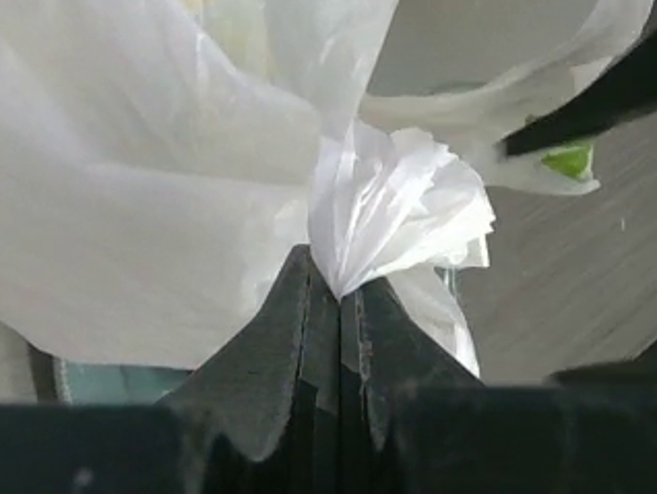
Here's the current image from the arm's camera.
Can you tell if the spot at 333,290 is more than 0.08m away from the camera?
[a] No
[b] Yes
b
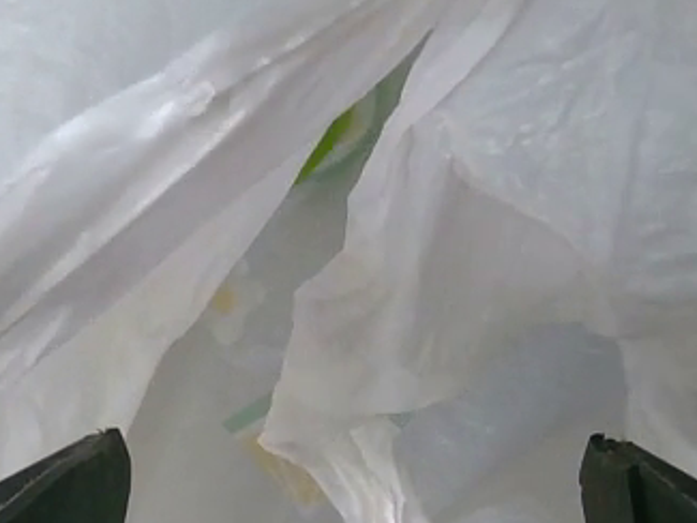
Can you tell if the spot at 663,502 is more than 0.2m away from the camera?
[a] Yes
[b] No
b
